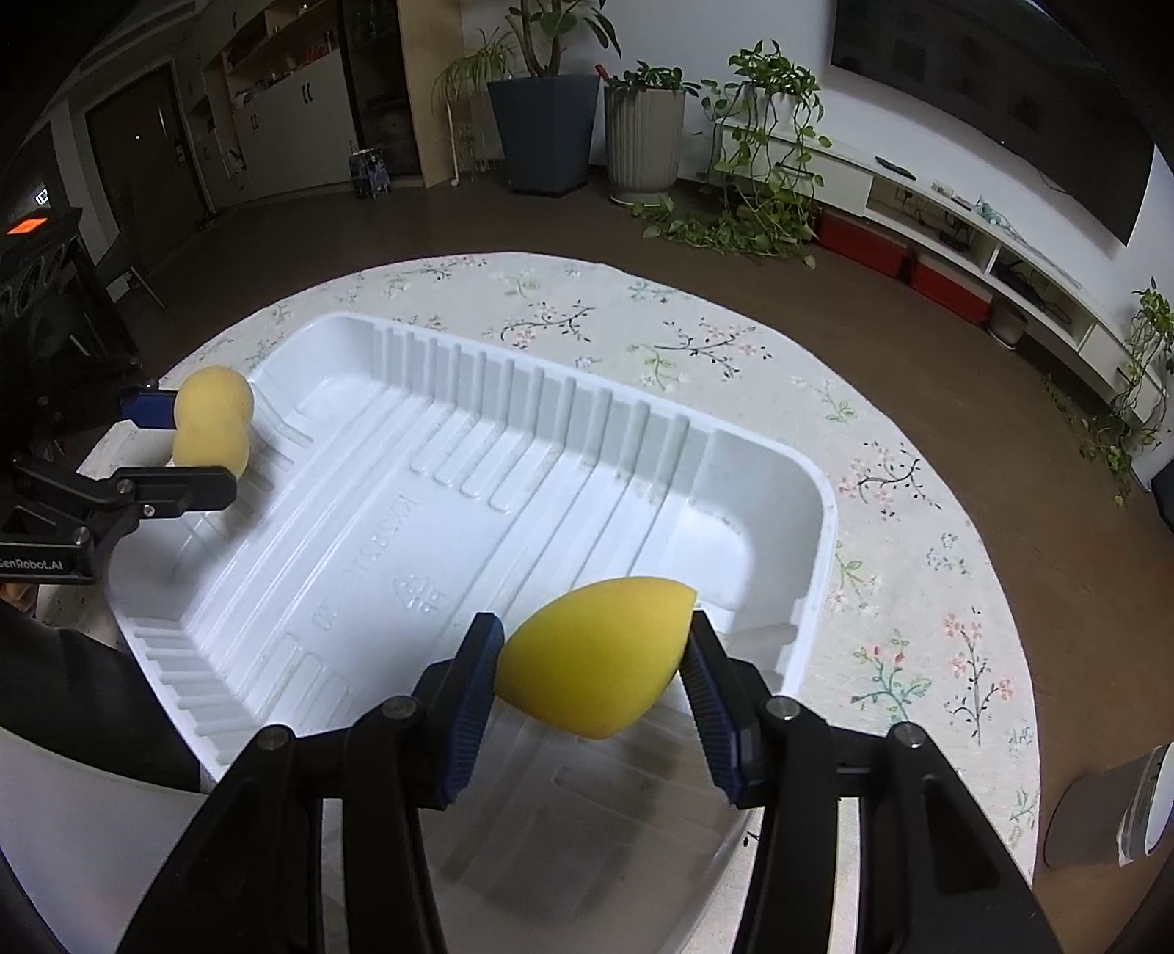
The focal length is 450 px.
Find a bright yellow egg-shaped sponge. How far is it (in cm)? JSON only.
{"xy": [588, 664], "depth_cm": 10.2}
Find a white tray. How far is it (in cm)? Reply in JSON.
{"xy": [425, 478], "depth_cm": 18.1}
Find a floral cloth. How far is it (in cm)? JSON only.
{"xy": [919, 637], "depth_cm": 13.9}
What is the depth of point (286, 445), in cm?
19.3
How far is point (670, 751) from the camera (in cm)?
12.3
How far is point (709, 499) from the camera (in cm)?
17.0
